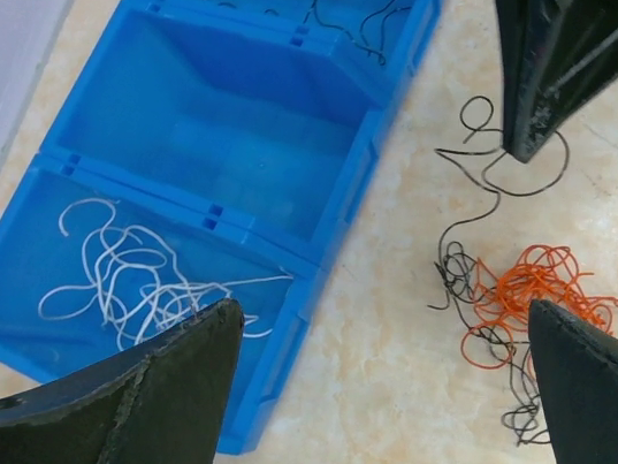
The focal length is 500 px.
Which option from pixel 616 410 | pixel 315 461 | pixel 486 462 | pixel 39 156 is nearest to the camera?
pixel 616 410

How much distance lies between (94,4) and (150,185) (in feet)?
1.191

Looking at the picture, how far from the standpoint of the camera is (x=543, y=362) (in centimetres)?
12.7

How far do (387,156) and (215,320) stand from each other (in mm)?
351

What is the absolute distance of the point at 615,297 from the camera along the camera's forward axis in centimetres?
36.1

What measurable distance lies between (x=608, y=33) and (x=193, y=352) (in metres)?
0.209

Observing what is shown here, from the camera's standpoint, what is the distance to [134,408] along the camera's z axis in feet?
0.301

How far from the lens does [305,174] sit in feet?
1.564

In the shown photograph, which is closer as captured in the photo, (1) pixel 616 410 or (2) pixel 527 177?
(1) pixel 616 410

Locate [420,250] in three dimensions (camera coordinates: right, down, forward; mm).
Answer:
(97, 16, 423)

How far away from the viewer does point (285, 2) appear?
1.772 feet

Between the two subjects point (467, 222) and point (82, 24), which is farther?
point (82, 24)

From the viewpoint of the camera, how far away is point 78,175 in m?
0.412

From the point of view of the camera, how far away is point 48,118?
60.4 cm

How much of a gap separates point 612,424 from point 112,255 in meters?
0.463

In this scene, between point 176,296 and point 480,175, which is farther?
point 176,296

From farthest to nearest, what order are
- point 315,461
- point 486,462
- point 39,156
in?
point 39,156 > point 315,461 > point 486,462

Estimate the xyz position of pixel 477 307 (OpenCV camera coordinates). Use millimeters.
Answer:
(139, 63, 394)

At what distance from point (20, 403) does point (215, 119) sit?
18.39 inches

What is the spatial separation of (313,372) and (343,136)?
8.58 inches

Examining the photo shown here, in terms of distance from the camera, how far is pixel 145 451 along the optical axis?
0.096 meters

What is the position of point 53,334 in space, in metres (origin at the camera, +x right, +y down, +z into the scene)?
(-0.220, 0.090, 0.465)

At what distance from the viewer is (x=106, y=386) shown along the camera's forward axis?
0.295 ft
